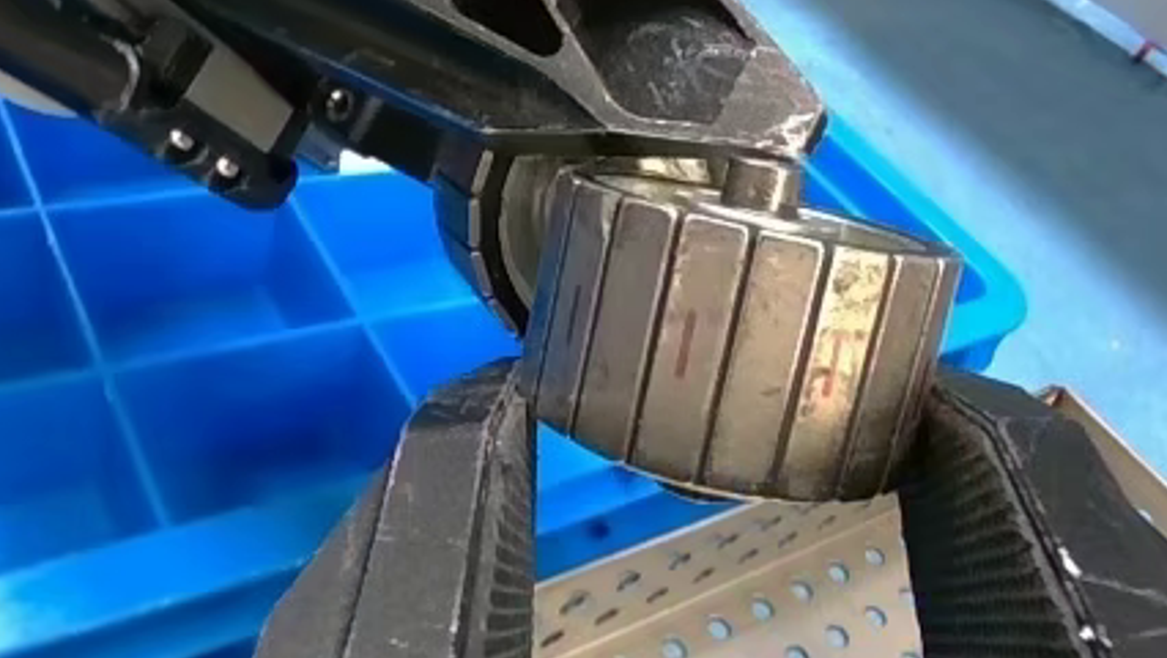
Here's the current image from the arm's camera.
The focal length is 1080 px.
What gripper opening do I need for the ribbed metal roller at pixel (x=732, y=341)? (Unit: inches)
About 1.3 inches across.
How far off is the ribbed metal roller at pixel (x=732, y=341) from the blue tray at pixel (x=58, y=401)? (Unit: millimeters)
My estimate is 167 millimeters.
